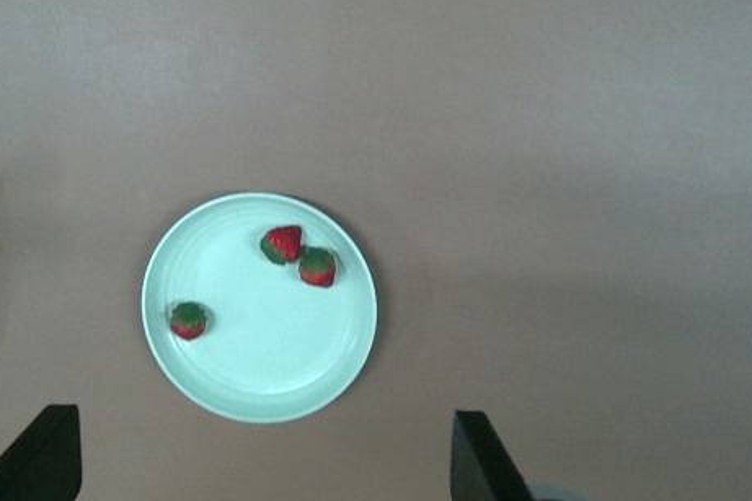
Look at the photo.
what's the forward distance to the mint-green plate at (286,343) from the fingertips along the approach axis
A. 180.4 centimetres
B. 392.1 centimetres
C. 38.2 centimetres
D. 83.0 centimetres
C.
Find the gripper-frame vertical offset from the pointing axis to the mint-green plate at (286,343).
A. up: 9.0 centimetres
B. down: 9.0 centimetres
B.
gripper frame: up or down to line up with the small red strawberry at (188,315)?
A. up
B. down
B.
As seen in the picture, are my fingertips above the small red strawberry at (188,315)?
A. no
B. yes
A.
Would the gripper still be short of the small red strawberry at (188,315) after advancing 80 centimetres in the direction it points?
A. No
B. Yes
A.
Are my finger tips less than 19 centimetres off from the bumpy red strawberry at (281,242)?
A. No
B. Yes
A.
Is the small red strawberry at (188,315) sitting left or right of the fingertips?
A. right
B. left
B.
